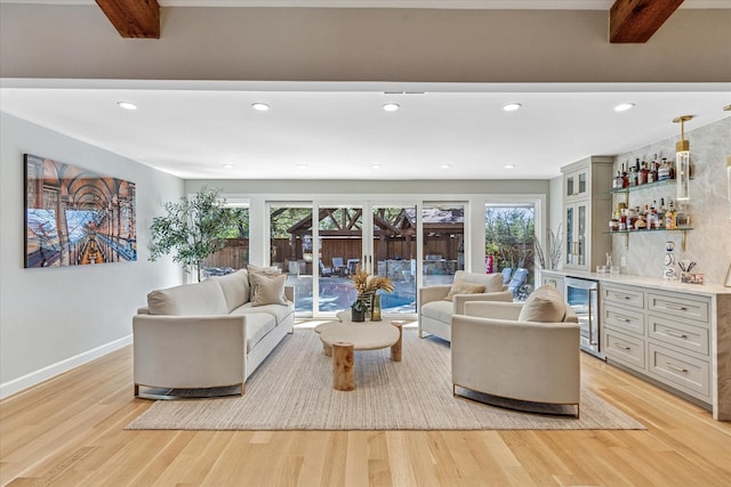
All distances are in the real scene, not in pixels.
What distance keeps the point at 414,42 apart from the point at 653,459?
276cm

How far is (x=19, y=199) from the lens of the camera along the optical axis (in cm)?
319

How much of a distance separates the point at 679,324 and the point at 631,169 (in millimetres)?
1979

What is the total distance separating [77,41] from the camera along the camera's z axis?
191 centimetres

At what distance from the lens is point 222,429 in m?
2.48

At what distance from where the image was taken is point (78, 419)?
8.70 ft

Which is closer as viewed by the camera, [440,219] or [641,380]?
[641,380]

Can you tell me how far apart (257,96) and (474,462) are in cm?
280

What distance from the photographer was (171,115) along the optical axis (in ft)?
10.2

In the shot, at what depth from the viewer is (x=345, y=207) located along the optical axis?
6.14 m

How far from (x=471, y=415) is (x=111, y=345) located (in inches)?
159

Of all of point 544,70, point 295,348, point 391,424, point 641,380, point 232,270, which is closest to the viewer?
point 544,70

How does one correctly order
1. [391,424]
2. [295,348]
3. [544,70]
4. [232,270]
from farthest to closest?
1. [232,270]
2. [295,348]
3. [391,424]
4. [544,70]

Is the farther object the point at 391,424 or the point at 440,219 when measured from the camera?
the point at 440,219

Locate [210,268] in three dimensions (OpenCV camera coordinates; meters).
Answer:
(-2.60, 0.42, 6.16)

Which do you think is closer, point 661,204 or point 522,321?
point 522,321

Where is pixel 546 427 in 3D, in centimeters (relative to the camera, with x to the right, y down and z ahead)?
(124, 126, 250)

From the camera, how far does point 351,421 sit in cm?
257

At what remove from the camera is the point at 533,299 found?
111 inches

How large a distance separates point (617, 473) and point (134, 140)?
4860mm

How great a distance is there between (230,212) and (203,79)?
3812 mm

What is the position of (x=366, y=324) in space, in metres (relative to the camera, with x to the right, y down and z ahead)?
(0.01, 0.84, 3.81)

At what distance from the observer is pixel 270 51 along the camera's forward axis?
6.35 ft
